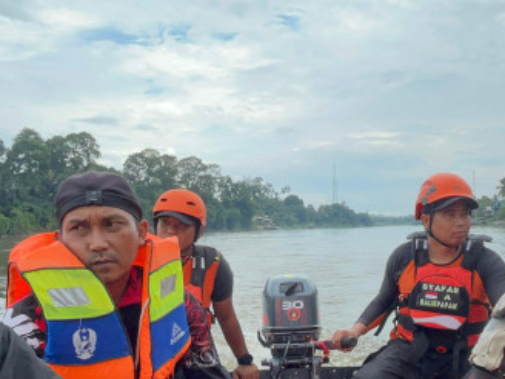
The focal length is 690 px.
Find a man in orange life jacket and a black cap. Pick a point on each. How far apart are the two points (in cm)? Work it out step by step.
Man in orange life jacket: pixel (430, 315), depth ≈ 242.0 cm
Black cap: pixel (96, 193), depth ≈ 151.9 cm
Difference in the image plane ≈ 99.8 cm
Depth difference = 242.0 - 151.9 = 90.1 cm
Distance = sqrt(difference in the image plane^2 + depth difference^2) = sqrt(99.8^2 + 90.1^2) = 134.5 cm
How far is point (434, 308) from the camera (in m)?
2.42
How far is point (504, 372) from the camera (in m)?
1.13
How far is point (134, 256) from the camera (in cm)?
157.8
